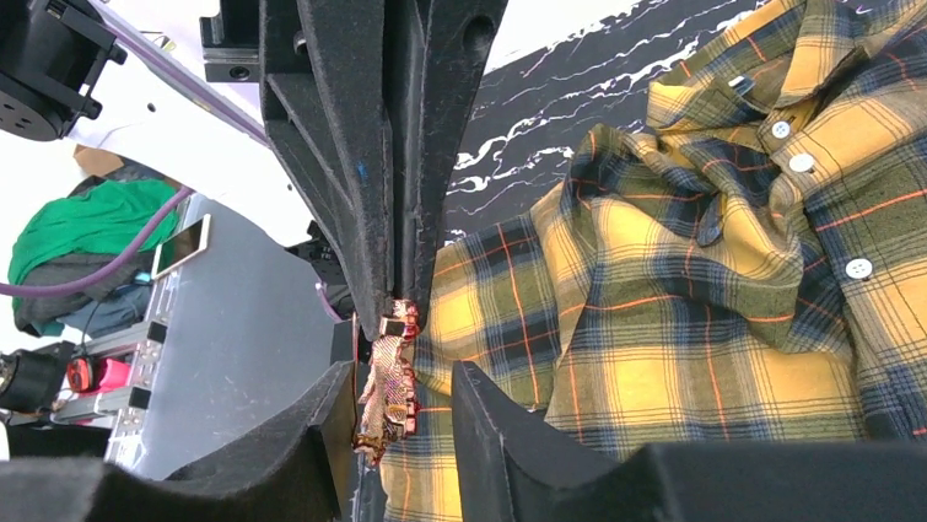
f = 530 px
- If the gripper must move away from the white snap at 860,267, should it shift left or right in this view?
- Left
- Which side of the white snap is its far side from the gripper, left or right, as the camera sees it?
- Right
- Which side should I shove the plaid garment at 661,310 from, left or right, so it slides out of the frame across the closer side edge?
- Left
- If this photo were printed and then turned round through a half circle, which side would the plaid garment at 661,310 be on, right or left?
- Left
